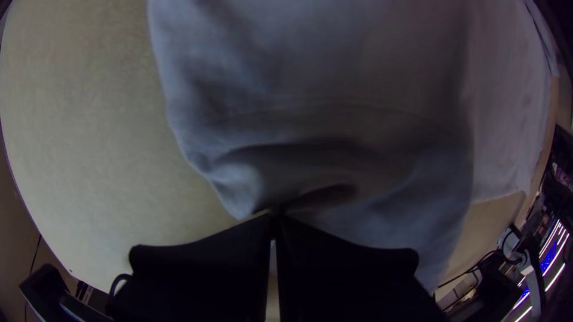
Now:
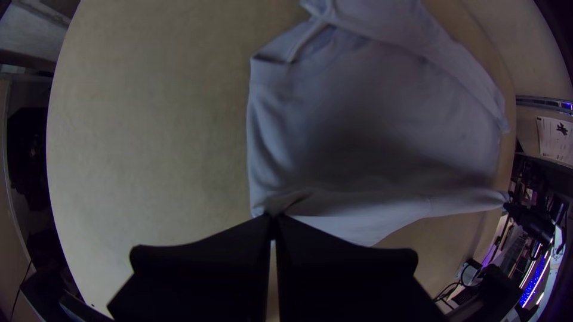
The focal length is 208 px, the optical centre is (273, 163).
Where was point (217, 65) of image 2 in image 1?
out of view
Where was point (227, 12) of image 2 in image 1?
out of view
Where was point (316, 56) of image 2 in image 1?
out of view
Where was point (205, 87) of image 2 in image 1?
out of view
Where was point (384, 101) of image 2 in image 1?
out of view
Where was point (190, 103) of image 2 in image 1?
out of view
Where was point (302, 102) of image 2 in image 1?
out of view
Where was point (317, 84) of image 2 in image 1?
out of view
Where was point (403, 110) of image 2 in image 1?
out of view
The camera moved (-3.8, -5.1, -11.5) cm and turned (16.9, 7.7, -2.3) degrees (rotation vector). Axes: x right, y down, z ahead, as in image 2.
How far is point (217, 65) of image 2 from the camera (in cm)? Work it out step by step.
Same point in image 1: out of view, so can't triangulate
Estimated depth ~ 16.5 cm
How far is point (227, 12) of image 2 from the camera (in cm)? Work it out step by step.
Same point in image 1: out of view, so can't triangulate
Estimated depth ~ 15.6 cm
